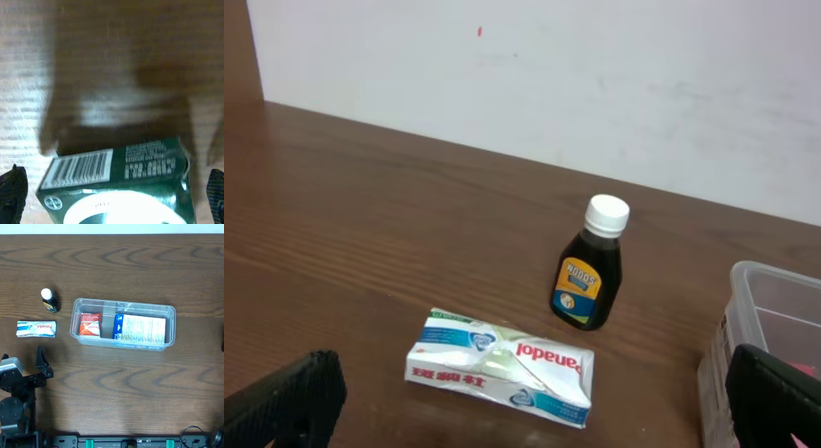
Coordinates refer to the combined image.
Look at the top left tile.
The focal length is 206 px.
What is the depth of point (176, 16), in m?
0.07
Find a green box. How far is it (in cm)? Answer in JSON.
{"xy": [119, 170], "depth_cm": 8.0}
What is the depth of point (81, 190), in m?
0.08
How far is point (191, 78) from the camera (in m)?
0.08
